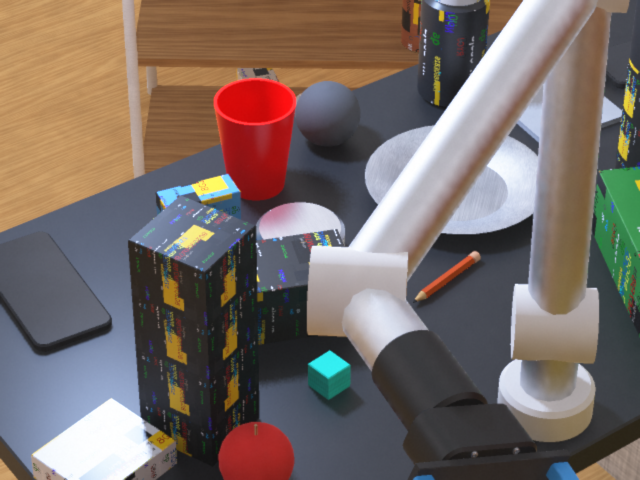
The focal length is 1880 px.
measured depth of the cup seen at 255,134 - 1.79 m
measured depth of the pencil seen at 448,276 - 1.75 m
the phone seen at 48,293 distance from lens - 1.73 m
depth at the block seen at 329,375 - 1.61 m
